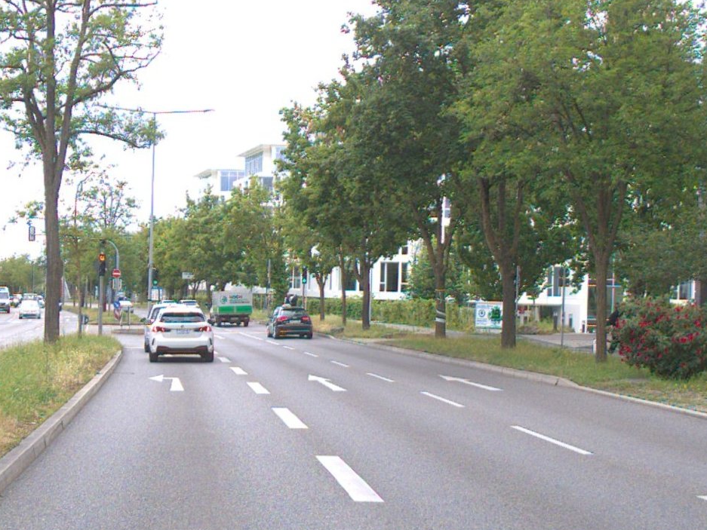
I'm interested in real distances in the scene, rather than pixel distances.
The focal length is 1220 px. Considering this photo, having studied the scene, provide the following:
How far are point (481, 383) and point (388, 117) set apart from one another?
10.2 m

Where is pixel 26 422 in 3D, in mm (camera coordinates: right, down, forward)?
(-3936, 1811, 14331)

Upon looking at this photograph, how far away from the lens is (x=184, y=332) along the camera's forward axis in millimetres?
33196

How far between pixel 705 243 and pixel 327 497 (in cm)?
3004

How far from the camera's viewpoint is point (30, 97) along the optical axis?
109 ft

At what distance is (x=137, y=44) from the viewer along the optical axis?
3163 cm

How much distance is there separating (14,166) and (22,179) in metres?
0.55

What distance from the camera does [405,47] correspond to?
3217 centimetres

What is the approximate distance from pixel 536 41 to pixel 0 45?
54.4ft

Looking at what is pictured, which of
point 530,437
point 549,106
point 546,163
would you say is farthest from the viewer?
point 546,163

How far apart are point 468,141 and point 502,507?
923 inches

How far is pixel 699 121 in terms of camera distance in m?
25.5

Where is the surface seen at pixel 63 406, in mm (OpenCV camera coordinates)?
(-4082, 1906, 16871)

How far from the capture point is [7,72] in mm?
32998

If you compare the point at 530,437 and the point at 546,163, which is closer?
the point at 530,437

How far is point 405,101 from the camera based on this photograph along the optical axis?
33.0 m

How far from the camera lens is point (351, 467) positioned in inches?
471

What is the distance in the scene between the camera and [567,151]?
26700mm

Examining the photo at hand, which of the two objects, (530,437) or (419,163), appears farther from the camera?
(419,163)

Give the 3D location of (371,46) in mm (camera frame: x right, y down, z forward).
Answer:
(485, -5979, 35422)

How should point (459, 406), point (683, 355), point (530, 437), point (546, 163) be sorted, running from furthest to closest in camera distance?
1. point (546, 163)
2. point (683, 355)
3. point (459, 406)
4. point (530, 437)

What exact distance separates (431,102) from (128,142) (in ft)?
30.1

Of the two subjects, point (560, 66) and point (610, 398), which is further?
point (560, 66)
